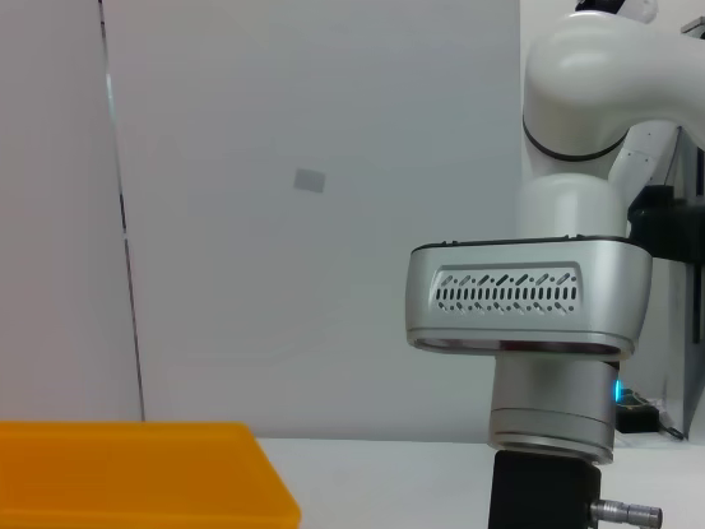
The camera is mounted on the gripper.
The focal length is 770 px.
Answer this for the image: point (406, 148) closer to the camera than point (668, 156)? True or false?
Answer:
true
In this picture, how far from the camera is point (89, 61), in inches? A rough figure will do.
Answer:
Estimated at 29 inches.
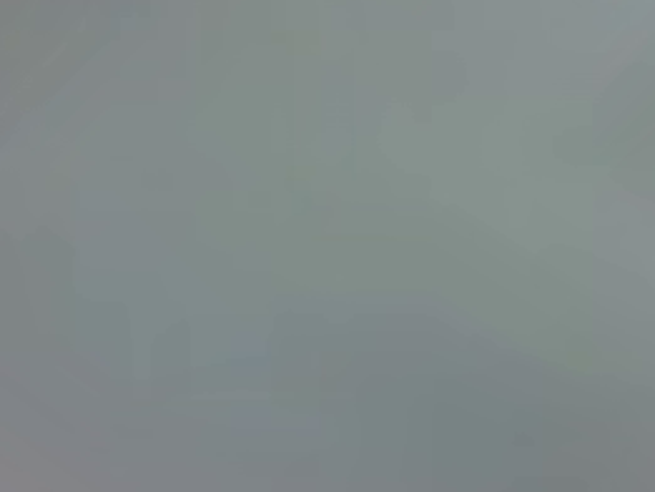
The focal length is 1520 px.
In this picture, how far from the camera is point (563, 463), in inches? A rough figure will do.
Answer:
Estimated at 9 inches.
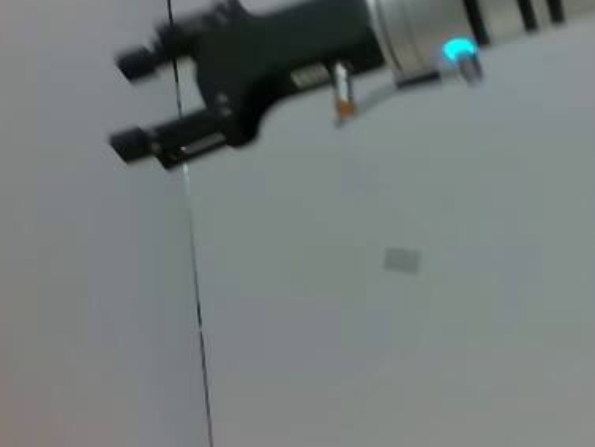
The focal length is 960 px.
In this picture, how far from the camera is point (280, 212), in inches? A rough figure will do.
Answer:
Estimated at 34 inches.
